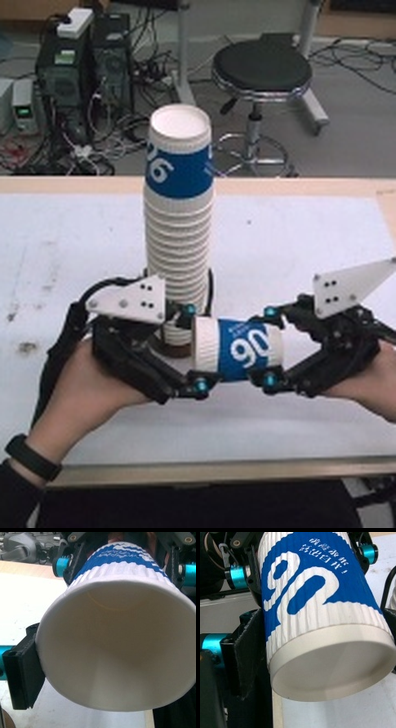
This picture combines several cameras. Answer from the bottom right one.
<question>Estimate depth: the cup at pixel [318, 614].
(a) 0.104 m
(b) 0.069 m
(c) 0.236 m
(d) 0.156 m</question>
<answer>(b)</answer>
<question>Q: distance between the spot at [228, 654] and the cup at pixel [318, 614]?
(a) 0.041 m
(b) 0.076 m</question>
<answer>(a)</answer>
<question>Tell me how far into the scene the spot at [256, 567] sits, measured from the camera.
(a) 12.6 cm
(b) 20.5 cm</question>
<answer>(a)</answer>
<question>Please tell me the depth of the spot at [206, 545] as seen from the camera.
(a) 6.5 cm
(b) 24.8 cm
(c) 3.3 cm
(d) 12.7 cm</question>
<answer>(b)</answer>
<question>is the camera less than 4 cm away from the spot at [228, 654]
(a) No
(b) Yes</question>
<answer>(a)</answer>
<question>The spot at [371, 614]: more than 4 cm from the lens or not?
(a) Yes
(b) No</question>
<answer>(a)</answer>
